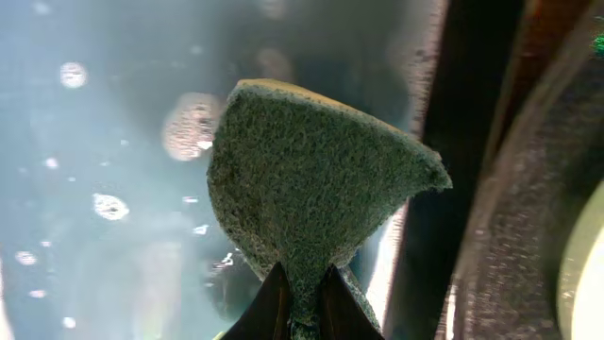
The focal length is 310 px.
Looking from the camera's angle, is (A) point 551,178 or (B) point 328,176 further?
(A) point 551,178

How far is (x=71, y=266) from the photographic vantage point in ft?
0.420

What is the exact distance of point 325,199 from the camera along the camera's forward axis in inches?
3.48

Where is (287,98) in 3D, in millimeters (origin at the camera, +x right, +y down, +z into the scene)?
(-5, -20, 84)

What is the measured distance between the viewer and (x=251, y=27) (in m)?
0.106

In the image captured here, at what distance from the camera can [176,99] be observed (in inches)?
4.43

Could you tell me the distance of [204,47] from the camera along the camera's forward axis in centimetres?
10.8

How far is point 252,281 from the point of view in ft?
0.436

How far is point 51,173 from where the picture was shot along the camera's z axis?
0.118m

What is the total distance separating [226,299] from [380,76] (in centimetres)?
11.3

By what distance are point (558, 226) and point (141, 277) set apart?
0.177m

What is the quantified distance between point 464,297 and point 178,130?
13.9 cm

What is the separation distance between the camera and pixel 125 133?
0.378ft

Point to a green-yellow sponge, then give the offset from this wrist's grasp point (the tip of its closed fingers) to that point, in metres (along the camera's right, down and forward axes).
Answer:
[311, 190], offset (0.003, -0.028, -0.007)

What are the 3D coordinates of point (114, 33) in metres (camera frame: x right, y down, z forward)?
(-0.067, -0.048, 0.106)

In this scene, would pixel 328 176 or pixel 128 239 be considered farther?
pixel 128 239

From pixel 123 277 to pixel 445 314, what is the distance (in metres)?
0.142

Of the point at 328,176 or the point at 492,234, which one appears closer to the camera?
the point at 328,176
